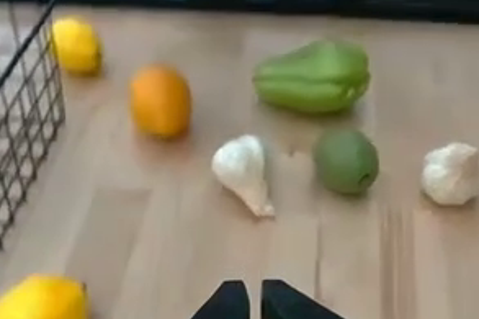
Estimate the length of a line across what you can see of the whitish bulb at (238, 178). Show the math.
Actual size ≈ 3.7 cm
Edges: (220, 181), (265, 174)
Size in the image = sqrt((265 - 220)^2 + (181 - 174)^2) = 46 px
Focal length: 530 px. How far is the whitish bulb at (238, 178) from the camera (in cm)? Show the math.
Depth = focal length * actual size / size in the image = 530 * 3.7 / 46 = 42.6 cm
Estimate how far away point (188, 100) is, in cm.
48.3
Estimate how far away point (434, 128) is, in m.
0.492
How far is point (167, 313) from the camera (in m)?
0.378
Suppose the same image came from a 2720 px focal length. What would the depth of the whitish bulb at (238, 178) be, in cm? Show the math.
Depth = focal length * actual size / size in the image = 2720 * 3.7 / 46 = 218.8 cm
